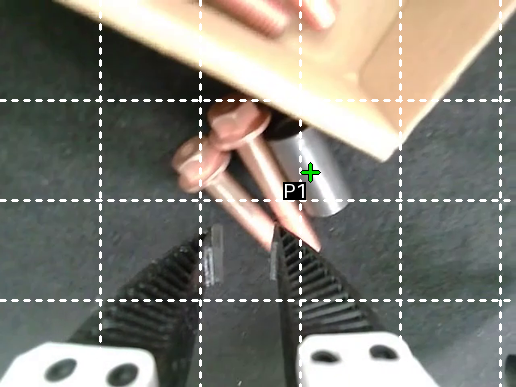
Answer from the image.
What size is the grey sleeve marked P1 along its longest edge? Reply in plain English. Best guess, 3.6 centimetres.
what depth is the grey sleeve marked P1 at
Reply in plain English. That's 11.3 centimetres.
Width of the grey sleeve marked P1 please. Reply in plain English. Around 1.6 centimetres, I'd say.
